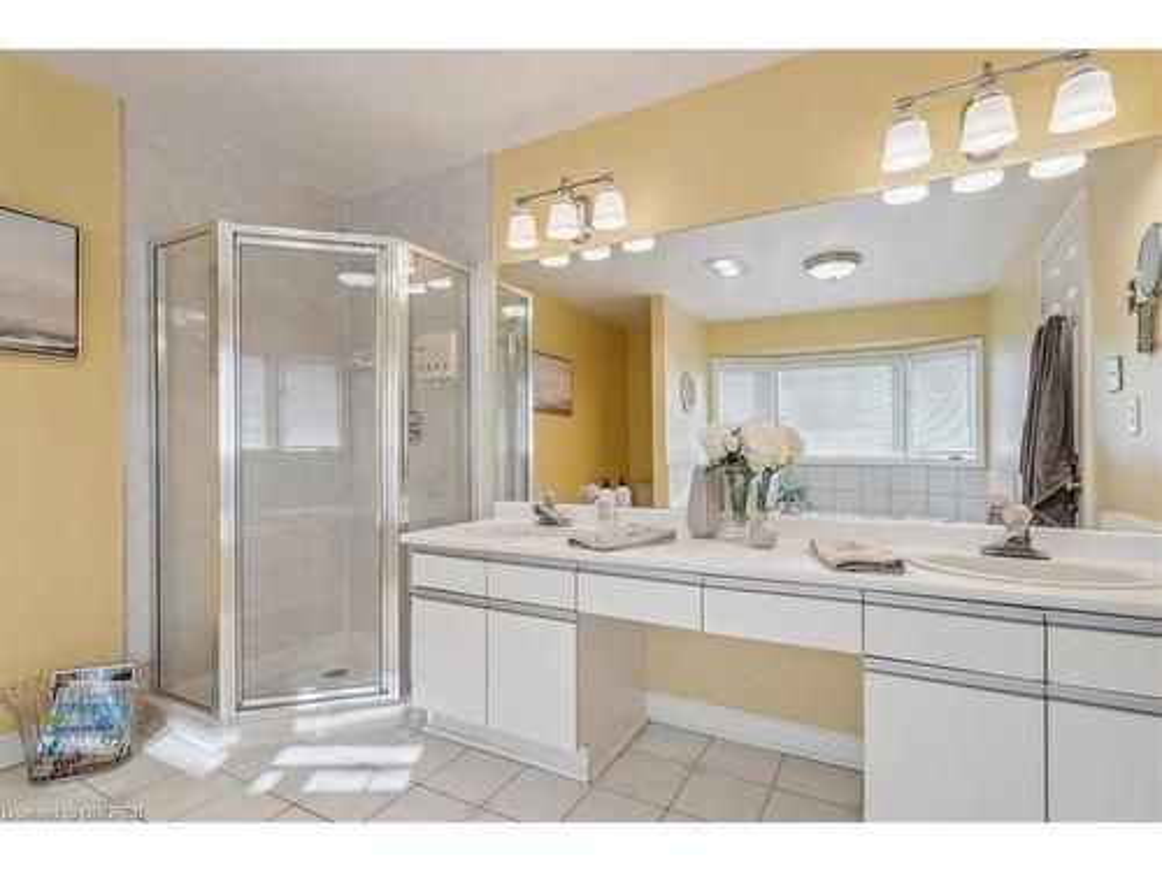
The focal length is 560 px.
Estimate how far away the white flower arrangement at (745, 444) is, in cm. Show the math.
Endpoints: (700, 446), (804, 446)
True size ≈ 34.7 cm
Size in pixels = 804 - 700 = 104 px
Distance from the camera = focal length * true size / size in pixels = 560 * 34.7 / 104 = 186.8 cm
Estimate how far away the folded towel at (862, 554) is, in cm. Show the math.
Endpoints: (812, 555), (902, 558)
True size ≈ 23.2 cm
Size in pixels = sqrt((902 - 812)^2 + (558 - 555)^2) = 90 px
Distance from the camera = focal length * true size / size in pixels = 560 * 23.2 / 90 = 144.4 cm
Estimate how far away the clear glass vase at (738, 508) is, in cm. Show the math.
Endpoints: (738, 466), (735, 541)
True size ≈ 25.7 cm
Size in pixels = sqrt((738 - 735)^2 + (541 - 466)^2) = 75 px
Distance from the camera = focal length * true size / size in pixels = 560 * 25.7 / 75 = 191.9 cm
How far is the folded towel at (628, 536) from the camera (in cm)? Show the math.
Endpoints: (567, 543), (675, 530)
True size ≈ 35.6 cm
Size in pixels = sqrt((675 - 567)^2 + (543 - 530)^2) = 109 px
Distance from the camera = focal length * true size / size in pixels = 560 * 35.6 / 109 = 182.9 cm
